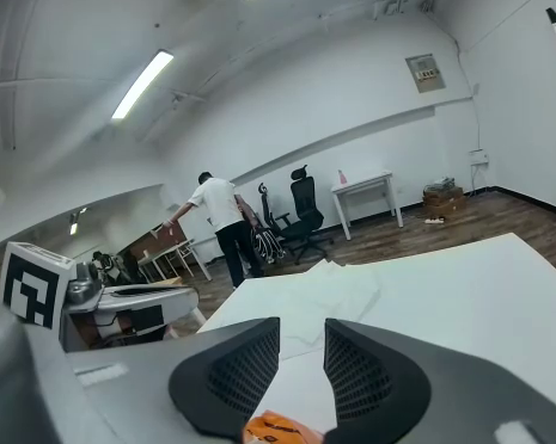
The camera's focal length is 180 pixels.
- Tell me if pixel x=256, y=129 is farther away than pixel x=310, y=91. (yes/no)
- yes
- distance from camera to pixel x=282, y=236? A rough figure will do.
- 2.2 meters
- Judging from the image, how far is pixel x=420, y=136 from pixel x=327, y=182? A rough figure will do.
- 1.4 meters
